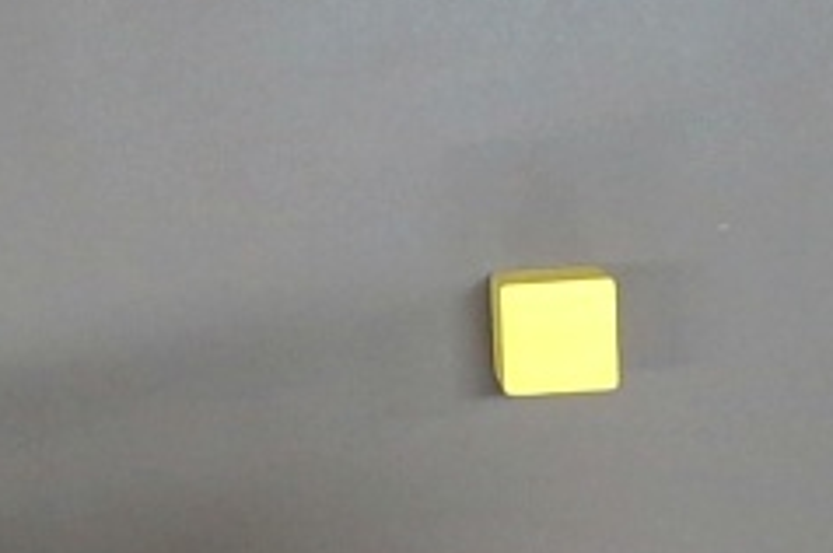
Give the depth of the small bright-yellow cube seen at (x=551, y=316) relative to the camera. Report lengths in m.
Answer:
0.585m.
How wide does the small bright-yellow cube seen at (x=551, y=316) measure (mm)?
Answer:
53mm.
